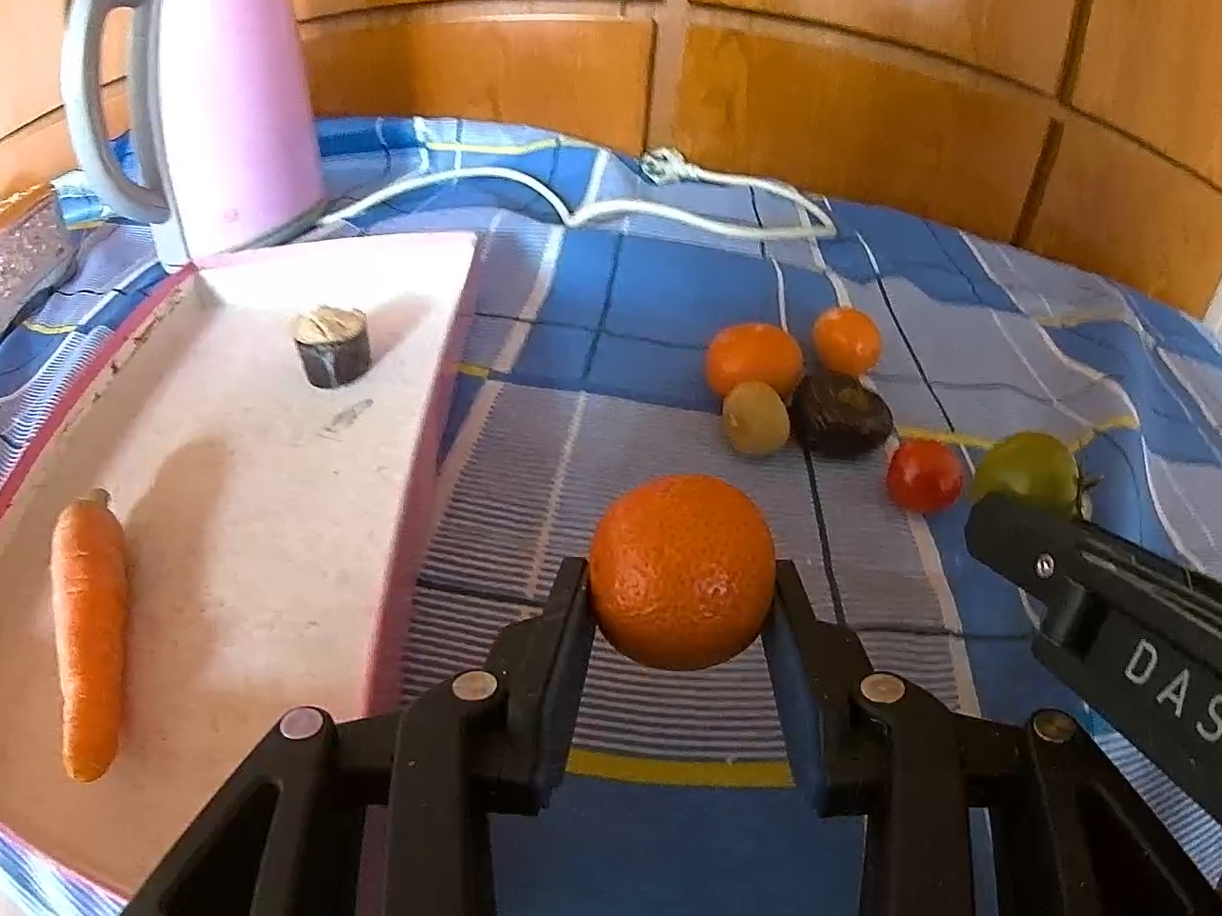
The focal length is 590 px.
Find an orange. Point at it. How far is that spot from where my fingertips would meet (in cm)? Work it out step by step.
Where the fingertips would meet: at (673, 572), depth ≈ 13.1 cm
Orange: at (682, 549), depth ≈ 10.1 cm
Ahead = object depth - fingertip depth = 10.1 - 13.1 = -3.0 cm
Right of the fingertips ≈ 0.2 cm
Down from the fingertips ≈ -1.2 cm
Total distance = √(ahead² + right² + down²) = √((-3.0)² + 0.2² + (-1.2)²) = 3.2 cm
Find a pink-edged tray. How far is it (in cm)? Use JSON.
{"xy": [275, 503], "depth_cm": 17.0}
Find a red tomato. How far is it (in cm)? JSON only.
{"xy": [926, 477], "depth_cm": 20.7}
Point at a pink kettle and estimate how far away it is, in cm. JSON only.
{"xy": [222, 124], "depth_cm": 25.1}
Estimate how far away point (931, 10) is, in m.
0.391
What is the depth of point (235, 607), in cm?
13.6
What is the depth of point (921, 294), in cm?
37.4
